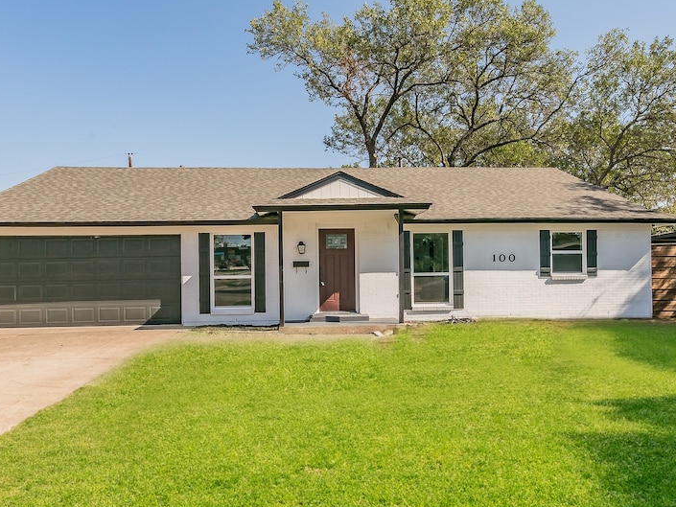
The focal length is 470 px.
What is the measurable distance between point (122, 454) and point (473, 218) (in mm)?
10363

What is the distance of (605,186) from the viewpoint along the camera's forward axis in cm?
2677

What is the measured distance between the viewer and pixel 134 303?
11.9 metres

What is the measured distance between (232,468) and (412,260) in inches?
368

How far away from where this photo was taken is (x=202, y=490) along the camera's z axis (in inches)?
134

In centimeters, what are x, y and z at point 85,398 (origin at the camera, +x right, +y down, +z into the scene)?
(-318, 182, 574)

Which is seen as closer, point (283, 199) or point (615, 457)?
point (615, 457)

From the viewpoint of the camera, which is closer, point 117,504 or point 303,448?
point 117,504

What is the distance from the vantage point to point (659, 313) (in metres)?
13.3

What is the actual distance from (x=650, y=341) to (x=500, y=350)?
326cm

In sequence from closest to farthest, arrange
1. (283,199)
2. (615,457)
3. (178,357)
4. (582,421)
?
(615,457) → (582,421) → (178,357) → (283,199)

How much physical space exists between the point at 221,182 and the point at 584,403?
470 inches

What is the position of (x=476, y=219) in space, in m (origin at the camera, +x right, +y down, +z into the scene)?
(3.56, -0.86, 12.44)

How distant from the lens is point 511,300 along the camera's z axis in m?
12.7

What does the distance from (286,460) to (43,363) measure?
238 inches

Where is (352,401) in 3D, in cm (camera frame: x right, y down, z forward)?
(16, 179, 568)

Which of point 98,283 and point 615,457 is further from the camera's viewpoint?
point 98,283

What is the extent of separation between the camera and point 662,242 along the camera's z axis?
812 inches

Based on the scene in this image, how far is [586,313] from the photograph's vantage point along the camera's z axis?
42.5ft

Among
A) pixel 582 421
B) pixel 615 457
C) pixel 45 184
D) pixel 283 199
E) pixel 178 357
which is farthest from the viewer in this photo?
pixel 45 184

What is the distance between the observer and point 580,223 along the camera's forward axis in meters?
12.9

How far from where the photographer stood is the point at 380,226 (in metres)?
12.3

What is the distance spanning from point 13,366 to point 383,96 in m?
23.1
